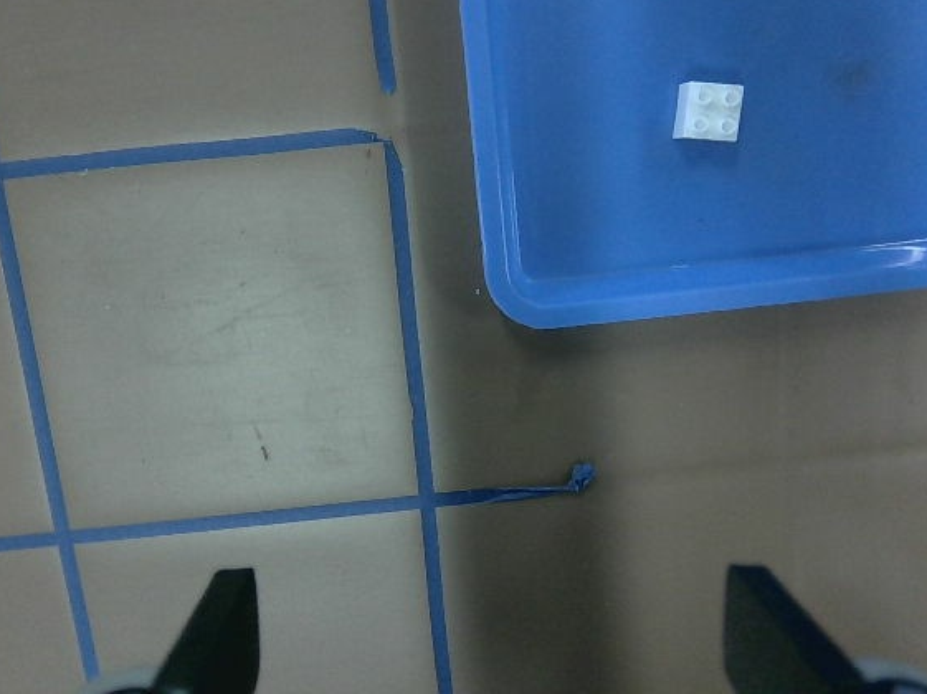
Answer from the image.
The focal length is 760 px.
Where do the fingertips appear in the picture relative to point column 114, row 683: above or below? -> above
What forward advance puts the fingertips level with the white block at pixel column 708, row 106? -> approx. 11.9 inches
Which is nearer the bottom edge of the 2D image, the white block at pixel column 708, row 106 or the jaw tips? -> the jaw tips
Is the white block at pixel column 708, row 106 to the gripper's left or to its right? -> right
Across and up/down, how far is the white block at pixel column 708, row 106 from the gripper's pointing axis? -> 5.8 inches right, 5.5 inches up
